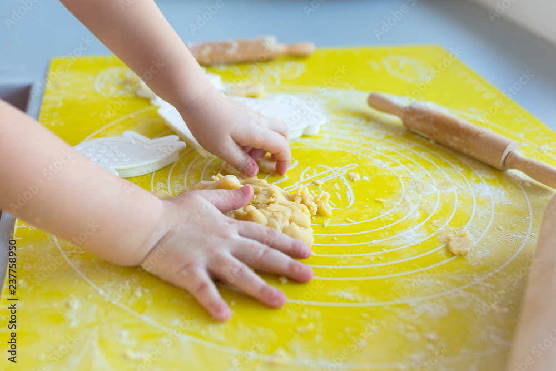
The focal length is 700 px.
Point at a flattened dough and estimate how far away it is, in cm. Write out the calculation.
Location: (272, 206)
Edges: (153, 192), (328, 216)
Apparent size = sqrt((328 - 153)^2 + (216 - 192)^2) = 177 px
Real size: about 12.0 cm
Depth = focal length * real size / apparent size = 700 * 12.0 / 177 = 47.5 cm
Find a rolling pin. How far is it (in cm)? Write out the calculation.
Location: (247, 50)
Edges: (191, 53), (313, 47)
Apparent size = sqrt((313 - 191)^2 + (53 - 47)^2) = 122 px
Real size: about 12.5 cm
Depth = focal length * real size / apparent size = 700 * 12.5 / 122 = 71.7 cm
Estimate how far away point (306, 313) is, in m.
0.412
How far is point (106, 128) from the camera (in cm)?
58.7
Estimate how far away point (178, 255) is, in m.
0.418
